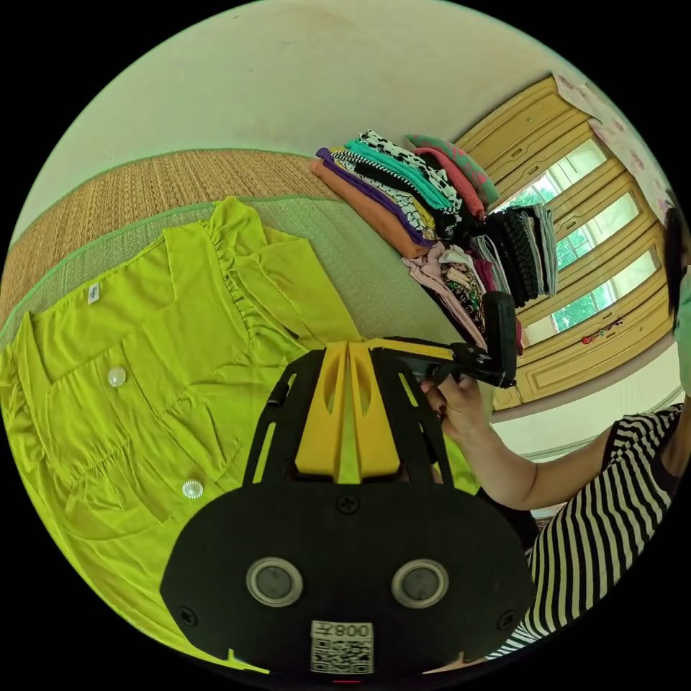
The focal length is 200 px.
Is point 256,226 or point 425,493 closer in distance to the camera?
point 425,493

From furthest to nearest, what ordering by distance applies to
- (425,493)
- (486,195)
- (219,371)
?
(486,195)
(219,371)
(425,493)

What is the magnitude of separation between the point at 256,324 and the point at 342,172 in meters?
0.660

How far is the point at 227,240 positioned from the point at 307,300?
0.650 feet

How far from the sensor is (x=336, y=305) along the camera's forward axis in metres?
0.398

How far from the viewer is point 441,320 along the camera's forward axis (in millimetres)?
671

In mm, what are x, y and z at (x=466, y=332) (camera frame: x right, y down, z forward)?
(468, -70, 708)

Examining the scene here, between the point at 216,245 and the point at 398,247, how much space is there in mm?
567

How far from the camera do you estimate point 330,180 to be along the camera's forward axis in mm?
602

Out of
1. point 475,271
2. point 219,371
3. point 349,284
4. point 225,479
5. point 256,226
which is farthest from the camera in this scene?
point 475,271

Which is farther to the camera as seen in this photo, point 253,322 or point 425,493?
point 253,322

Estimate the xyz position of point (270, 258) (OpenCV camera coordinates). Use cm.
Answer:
(-14.0, -16.9, 33.1)

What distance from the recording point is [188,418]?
0.206m

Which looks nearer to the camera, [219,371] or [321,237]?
[219,371]

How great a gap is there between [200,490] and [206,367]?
167mm

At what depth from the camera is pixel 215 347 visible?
259 millimetres

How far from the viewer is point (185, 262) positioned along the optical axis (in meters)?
0.260

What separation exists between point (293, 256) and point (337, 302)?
0.436 ft

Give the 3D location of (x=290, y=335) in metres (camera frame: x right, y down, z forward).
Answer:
(-0.092, -0.025, 0.320)

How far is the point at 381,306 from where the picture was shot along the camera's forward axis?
0.506m

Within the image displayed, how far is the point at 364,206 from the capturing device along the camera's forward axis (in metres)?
0.606

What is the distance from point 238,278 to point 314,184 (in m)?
0.576

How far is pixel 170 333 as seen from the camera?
224 mm
